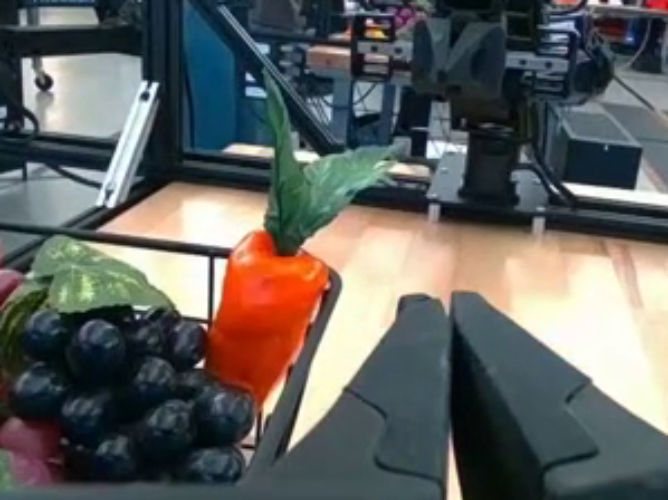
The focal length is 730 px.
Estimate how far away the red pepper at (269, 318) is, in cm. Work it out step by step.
Real size ≈ 3.6 cm
Edges: (222, 298), (305, 333)
Size in pixels = √((305 - 222)² + (333 - 298)²) = 90 px
Depth = focal length × real size / size in pixels = 730 × 3.6 / 90 = 29.2 cm
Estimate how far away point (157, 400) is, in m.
0.239
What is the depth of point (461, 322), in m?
0.095
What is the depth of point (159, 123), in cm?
80.5
